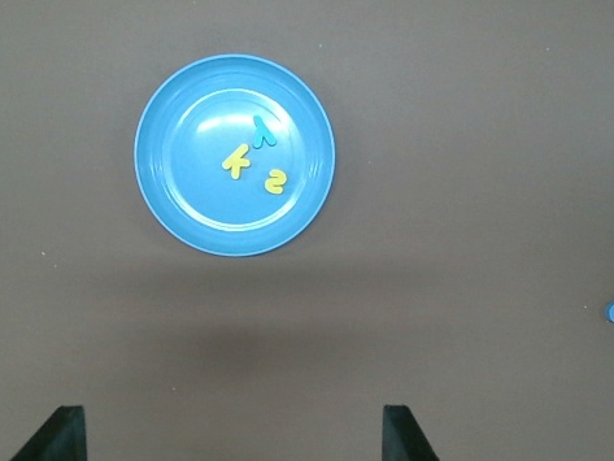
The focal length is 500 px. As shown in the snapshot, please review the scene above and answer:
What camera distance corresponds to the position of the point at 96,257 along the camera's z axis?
51.8cm

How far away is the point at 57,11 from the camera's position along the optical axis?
48.2cm

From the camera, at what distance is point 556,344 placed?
0.571 m

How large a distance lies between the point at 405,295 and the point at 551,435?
0.235m

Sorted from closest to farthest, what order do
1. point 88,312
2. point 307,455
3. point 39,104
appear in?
point 39,104 < point 88,312 < point 307,455

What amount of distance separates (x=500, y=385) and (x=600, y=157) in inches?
10.44

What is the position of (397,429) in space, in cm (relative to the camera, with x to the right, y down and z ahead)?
(2.4, 5.3, 13.6)

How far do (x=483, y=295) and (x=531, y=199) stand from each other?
113 millimetres

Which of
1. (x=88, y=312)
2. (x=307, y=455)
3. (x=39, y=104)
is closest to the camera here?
(x=39, y=104)

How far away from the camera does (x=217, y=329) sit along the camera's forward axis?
1.767 ft

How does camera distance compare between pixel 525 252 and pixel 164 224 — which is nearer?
pixel 164 224

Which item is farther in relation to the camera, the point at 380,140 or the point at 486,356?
the point at 486,356

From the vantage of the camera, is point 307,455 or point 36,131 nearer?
point 36,131

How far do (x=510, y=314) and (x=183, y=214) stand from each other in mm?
367

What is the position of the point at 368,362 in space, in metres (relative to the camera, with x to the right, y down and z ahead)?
(0.066, 0.145, 0.557)

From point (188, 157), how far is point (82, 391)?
284 millimetres

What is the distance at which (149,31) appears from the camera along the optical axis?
19.40 inches

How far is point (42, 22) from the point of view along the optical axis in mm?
482

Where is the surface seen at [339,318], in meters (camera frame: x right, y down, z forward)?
(0.034, 0.095, 0.548)

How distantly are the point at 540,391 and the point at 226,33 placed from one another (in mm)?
513

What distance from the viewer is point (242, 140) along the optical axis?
0.508m

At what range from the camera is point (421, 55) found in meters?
0.518

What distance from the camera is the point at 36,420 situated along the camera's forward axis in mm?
536
